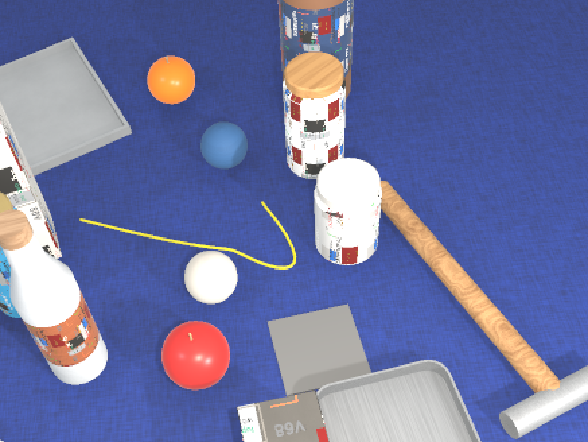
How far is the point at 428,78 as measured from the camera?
104.8cm

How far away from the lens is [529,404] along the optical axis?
0.735 meters

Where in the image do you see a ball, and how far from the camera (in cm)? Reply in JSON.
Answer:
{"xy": [210, 276], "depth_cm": 80.2}

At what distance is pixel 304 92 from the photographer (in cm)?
83.8

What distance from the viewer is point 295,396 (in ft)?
2.277

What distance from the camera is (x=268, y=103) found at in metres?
1.033

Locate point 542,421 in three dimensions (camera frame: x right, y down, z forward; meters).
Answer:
(0.225, 0.182, 0.733)

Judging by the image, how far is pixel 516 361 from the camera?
770 mm

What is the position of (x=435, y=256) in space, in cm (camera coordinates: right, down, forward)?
(14.7, 3.8, 84.3)

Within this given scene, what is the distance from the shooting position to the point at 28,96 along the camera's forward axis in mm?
1057

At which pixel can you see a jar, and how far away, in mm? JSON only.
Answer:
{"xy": [314, 112], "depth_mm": 855}

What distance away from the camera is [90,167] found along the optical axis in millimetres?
974

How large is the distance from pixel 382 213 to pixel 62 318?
39.1 cm
